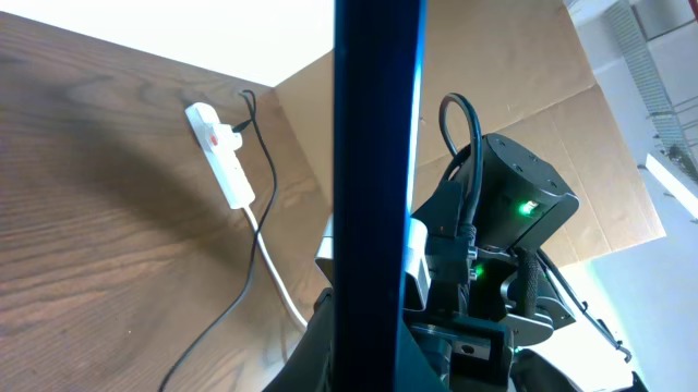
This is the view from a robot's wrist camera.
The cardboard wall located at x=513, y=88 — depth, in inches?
Maybe 34.8 in.
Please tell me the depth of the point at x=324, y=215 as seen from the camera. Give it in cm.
Its depth is about 104.1 cm.
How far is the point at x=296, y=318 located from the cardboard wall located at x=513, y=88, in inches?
approx 29.4 in
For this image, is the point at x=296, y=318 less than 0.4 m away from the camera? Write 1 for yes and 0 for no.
0
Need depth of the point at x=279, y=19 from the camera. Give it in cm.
76.9 cm.
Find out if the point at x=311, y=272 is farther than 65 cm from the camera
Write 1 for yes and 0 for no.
1
